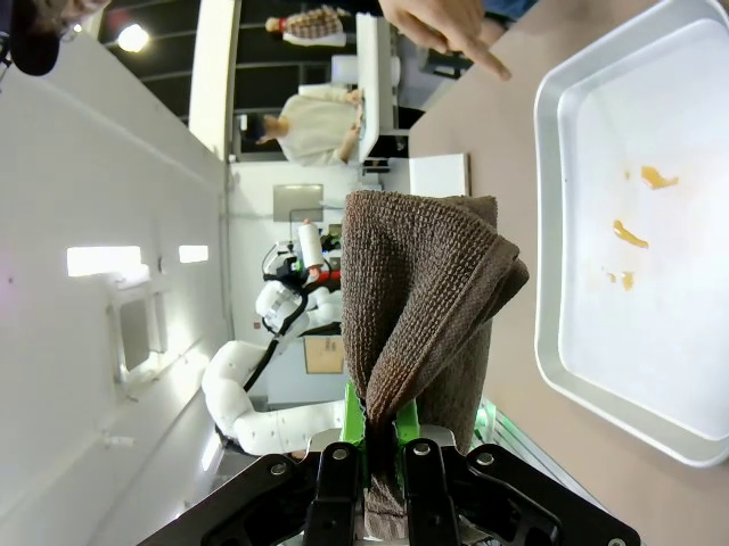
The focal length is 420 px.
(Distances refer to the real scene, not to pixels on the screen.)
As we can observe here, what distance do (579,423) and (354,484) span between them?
1.374 ft

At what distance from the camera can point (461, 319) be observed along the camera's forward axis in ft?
0.387

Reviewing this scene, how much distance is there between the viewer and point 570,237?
423mm

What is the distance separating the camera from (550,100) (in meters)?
0.410

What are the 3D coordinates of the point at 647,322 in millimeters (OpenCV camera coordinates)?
(259, 33, 305)

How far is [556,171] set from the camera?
0.425 metres

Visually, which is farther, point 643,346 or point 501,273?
point 643,346

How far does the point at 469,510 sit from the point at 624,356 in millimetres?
333

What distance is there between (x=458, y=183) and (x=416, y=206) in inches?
26.49

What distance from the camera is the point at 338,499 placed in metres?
0.081

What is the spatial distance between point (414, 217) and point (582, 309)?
366 millimetres

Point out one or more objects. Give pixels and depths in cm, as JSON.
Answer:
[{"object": "folded brown cloth", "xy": [422, 296], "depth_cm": 12.1}, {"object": "tray", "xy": [553, 228], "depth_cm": 43.3}]

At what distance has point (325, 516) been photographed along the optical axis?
7.6cm

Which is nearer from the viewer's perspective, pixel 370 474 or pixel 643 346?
pixel 370 474

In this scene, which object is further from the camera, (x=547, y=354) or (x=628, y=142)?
(x=547, y=354)

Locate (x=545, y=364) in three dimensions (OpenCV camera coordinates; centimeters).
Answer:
(21.9, 9.1, 44.1)

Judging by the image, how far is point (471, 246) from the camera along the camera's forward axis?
116mm

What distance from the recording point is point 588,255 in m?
0.393
